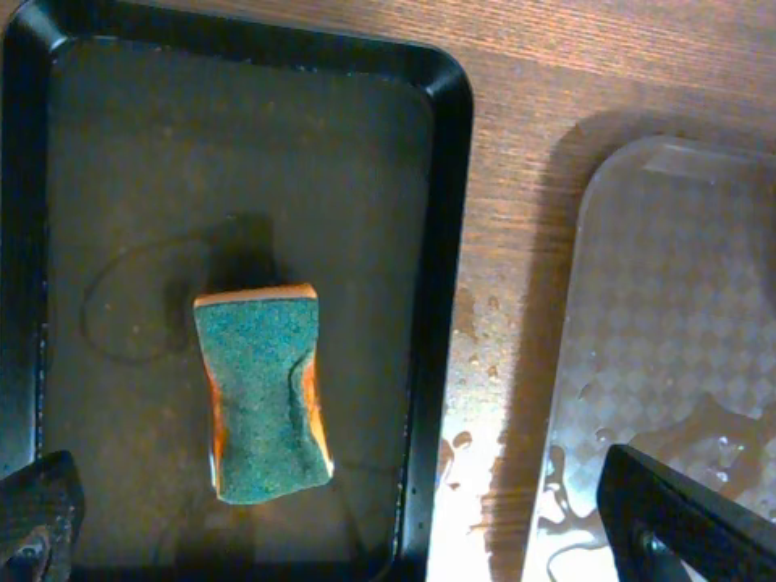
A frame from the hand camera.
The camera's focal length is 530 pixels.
Measured across, the sponge comes to 4.5 cm.
A ruler laid along the sponge would read about 9.3 cm.
